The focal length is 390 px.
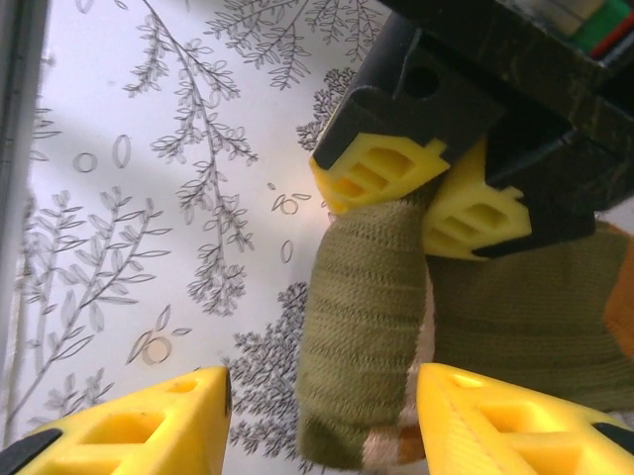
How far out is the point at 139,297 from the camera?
0.12 metres

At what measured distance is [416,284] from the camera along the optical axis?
0.11 metres

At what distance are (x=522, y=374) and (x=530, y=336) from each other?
0.01 metres

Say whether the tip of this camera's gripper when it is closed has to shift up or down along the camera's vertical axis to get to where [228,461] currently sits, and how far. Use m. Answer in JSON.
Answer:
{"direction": "down", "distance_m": 0.032}

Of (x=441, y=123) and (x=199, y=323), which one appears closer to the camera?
(x=441, y=123)

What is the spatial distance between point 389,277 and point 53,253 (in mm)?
97

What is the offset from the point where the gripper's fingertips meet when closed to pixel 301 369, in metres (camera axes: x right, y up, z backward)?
(-0.006, -0.002, -0.016)

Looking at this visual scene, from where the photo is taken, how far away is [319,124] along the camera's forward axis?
155 millimetres

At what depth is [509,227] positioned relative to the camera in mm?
89

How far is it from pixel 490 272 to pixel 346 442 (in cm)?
8.6

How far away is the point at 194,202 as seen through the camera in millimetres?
130

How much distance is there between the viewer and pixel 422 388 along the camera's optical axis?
0.292 feet

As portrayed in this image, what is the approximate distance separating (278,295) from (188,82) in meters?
0.08

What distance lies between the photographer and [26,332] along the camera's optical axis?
105mm

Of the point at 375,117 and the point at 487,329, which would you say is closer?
the point at 375,117

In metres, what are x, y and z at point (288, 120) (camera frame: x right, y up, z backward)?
(-0.012, 0.046, -0.150)

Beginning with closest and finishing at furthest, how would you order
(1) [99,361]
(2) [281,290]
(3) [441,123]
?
1. (3) [441,123]
2. (1) [99,361]
3. (2) [281,290]

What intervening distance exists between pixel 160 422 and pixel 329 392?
45 millimetres

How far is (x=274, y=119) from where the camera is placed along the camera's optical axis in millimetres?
148

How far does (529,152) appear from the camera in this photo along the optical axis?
0.07m

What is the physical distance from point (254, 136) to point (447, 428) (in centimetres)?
11.3

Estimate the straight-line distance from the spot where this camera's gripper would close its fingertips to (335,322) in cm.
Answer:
1.7

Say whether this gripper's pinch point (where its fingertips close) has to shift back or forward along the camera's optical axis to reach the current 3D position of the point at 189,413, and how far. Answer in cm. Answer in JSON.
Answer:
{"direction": "back", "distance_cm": 2.5}

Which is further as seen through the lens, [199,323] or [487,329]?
[487,329]

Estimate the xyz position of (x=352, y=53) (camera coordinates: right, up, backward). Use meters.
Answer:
(0.014, 0.081, -0.170)

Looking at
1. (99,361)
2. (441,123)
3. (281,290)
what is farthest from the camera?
(281,290)

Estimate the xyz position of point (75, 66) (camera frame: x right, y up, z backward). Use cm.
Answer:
(-8.1, 5.6, -12.6)
